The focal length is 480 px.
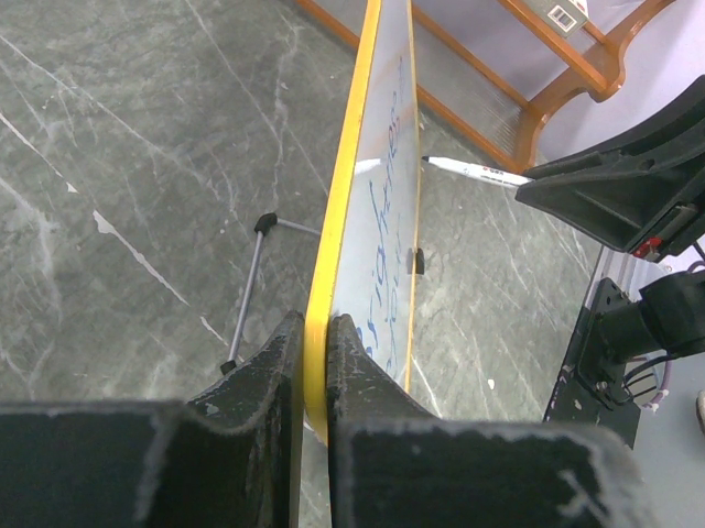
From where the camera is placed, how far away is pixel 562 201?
324 millimetres

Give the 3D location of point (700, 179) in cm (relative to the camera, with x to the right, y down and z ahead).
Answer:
(19.4, -4.7, 26.8)

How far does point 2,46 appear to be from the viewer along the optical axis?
1.207ft

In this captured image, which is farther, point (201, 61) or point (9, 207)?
point (201, 61)

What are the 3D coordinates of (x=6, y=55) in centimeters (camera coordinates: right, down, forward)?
(-27.5, -16.6, 36.6)

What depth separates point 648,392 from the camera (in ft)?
1.994

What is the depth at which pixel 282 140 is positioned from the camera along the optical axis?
480mm

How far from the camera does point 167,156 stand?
402mm

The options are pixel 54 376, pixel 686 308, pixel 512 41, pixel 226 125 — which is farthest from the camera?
pixel 512 41

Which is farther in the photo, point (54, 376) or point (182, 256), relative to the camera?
point (182, 256)

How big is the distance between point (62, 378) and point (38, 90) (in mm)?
233

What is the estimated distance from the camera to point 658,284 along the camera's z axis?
535 millimetres

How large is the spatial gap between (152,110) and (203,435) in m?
0.437

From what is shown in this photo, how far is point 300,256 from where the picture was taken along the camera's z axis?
1.411ft

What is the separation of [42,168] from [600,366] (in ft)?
2.013

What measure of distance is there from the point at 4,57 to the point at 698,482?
861 mm

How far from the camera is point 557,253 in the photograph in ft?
2.149
